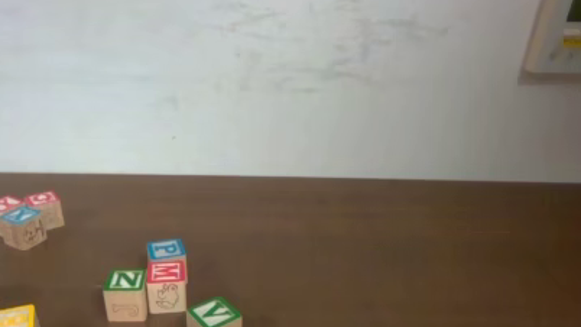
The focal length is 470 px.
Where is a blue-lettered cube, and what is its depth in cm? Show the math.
Location: (23, 230)
Endpoints: (16, 208), (29, 248)
Span in pixels = sqrt((29 - 16)^2 + (248 - 208)^2) = 42 px
Physical span ≈ 4.2 cm
Depth = focal length * physical span / span in pixels = 470 * 4.2 / 42 = 47.0 cm
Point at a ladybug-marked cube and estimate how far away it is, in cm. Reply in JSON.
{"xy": [213, 319], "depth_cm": 33.0}
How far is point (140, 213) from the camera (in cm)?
53.3
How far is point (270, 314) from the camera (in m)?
0.382
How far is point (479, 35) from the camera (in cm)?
53.2
